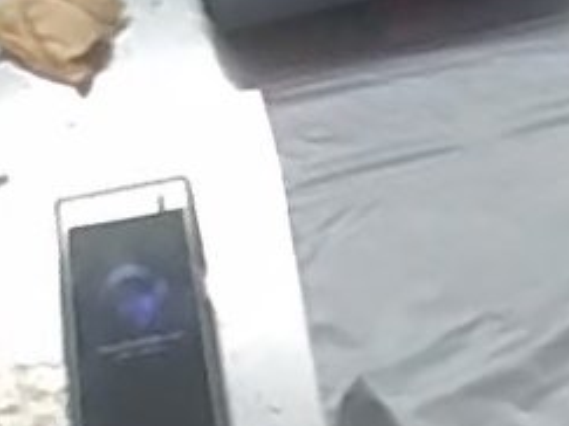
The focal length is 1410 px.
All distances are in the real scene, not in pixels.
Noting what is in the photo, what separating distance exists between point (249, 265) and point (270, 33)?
154 mm

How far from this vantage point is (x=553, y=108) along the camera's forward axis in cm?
78.0

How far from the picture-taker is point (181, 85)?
825 mm

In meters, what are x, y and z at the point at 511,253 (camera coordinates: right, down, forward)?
(0.120, 0.022, 0.744)

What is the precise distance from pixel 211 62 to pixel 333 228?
0.448ft

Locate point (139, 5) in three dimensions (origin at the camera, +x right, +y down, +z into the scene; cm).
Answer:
(-8.7, -12.4, 85.3)

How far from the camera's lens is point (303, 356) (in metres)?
0.73

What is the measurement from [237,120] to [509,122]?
0.505ft

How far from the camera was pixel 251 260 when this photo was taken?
75.5cm

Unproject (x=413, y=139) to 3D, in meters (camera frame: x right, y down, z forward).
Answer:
(0.071, -0.041, 0.781)

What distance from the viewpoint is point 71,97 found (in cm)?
82.5

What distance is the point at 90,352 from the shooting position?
0.74 metres

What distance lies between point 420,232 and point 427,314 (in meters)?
0.05

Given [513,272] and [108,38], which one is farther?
[108,38]

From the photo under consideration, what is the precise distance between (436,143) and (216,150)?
0.12m

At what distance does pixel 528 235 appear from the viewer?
74.7cm

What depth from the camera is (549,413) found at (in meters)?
0.60

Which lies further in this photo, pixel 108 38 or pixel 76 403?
pixel 108 38

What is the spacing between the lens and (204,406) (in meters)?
0.72

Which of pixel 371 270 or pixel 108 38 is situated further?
pixel 108 38

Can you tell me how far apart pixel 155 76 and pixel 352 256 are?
0.554 ft
